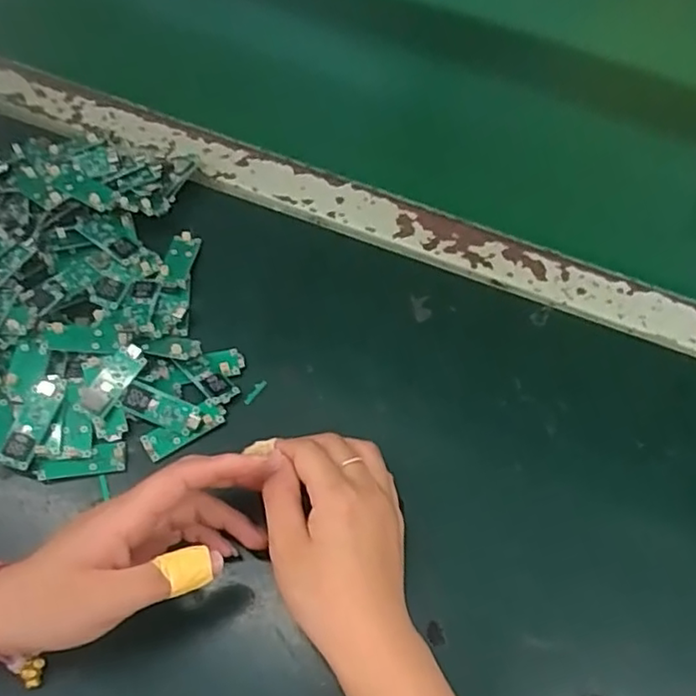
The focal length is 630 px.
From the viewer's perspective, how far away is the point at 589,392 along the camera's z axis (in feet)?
1.285

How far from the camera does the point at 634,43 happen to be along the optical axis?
69.9 cm

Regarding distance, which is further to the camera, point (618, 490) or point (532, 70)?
point (532, 70)

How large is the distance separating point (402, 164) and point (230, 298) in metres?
0.332

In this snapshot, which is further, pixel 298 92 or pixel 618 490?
pixel 298 92

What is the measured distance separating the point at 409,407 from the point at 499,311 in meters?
0.096

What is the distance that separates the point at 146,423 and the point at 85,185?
17.8 cm

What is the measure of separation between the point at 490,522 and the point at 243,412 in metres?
0.176

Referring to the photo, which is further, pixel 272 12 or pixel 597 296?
pixel 272 12

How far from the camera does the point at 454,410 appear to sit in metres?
0.396

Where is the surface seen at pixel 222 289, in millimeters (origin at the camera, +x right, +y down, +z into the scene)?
(-83, -34, 445)

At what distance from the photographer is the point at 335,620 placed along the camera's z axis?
0.279 metres

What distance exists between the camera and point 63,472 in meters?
0.377

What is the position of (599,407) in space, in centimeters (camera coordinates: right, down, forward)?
(15.9, 4.0, 38.5)

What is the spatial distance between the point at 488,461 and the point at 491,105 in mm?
393

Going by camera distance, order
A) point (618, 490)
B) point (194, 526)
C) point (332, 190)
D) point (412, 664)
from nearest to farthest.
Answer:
point (412, 664), point (194, 526), point (618, 490), point (332, 190)

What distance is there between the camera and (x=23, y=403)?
389 mm

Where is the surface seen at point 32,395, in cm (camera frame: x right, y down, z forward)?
(-18.6, 3.3, 39.1)

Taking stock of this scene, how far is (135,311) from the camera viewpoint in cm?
42.5

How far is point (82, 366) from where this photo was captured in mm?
401

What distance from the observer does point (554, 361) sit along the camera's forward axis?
1.339ft

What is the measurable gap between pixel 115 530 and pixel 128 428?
10.6 centimetres

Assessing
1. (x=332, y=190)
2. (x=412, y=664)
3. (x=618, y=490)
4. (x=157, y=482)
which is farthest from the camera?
(x=332, y=190)
